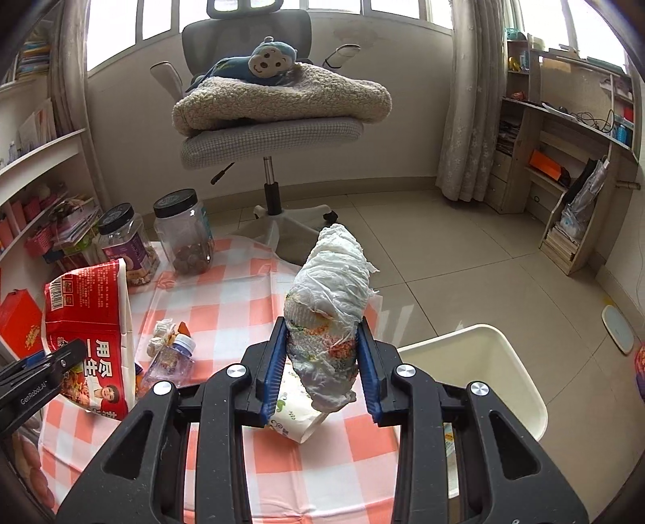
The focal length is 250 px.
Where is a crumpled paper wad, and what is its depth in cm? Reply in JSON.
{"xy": [331, 302], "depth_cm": 10.1}
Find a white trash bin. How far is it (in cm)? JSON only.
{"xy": [504, 375], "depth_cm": 29.0}
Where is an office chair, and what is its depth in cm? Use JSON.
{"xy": [270, 133], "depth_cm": 46.8}
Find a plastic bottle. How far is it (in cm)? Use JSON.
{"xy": [169, 359], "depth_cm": 26.0}
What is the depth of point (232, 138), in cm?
45.0
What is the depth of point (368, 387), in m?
0.08
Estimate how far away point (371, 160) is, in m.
1.30
